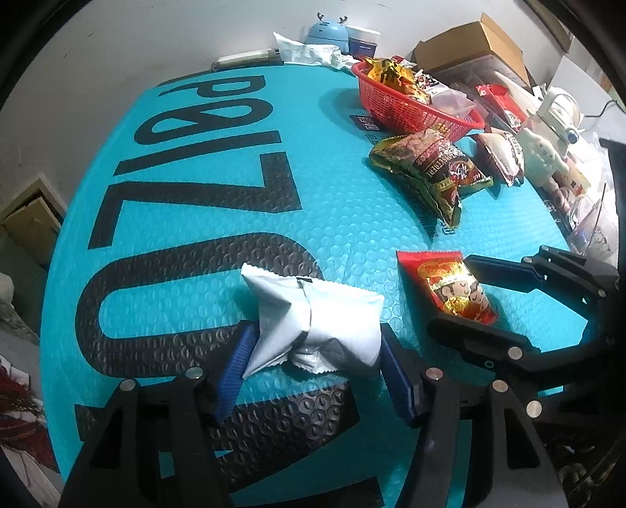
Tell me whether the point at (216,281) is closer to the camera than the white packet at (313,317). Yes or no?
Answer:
no
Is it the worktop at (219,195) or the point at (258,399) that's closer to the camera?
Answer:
The point at (258,399) is the nearer one.
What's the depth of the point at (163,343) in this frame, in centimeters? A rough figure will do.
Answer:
11 centimeters or so.
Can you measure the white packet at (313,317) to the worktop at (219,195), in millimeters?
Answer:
Roughly 123 millimeters in a straight line.
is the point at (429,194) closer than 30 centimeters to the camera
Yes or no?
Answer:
yes
